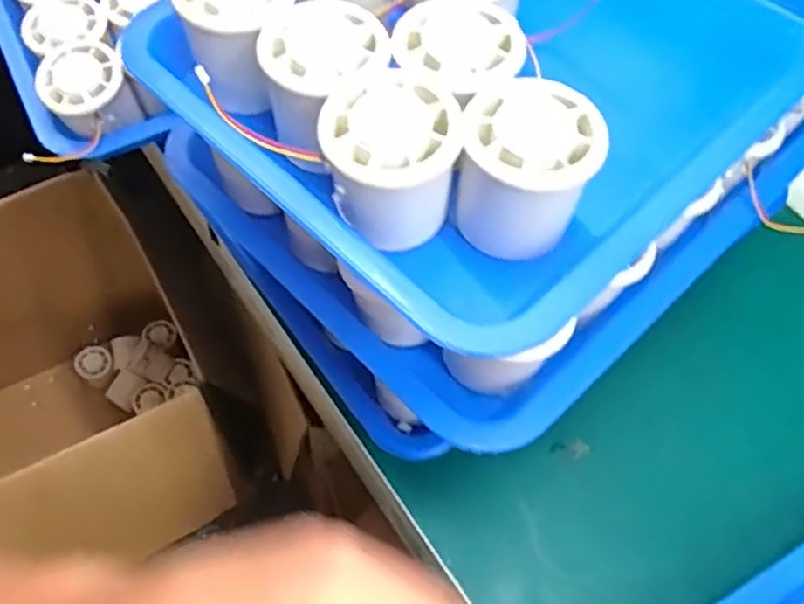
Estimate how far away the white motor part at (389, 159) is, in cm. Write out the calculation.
Edges: (389, 68), (389, 252)
Real size: about 8.0 cm
Size in pixels = 252 - 68 = 184 px
Focal length: about 690 px
Distance = focal length * real size / size in pixels = 690 * 8.0 / 184 = 30.0 cm
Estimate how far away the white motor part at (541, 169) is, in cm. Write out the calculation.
Edges: (529, 77), (529, 259)
Real size: about 7.8 cm
Size in pixels = 259 - 77 = 182 px
Distance = focal length * real size / size in pixels = 690 * 7.8 / 182 = 29.6 cm
